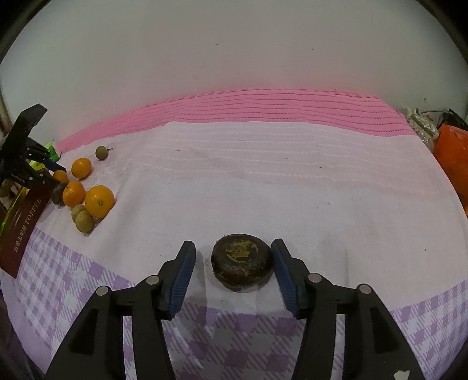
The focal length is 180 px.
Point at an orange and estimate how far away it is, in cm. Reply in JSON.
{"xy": [99, 199], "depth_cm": 14.4}
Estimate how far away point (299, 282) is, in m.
0.075
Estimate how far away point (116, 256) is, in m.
0.127
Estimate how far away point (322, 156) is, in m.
0.182
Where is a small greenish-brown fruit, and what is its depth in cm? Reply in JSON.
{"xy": [83, 221], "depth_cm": 14.3}
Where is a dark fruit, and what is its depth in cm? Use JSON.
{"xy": [241, 259], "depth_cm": 10.1}
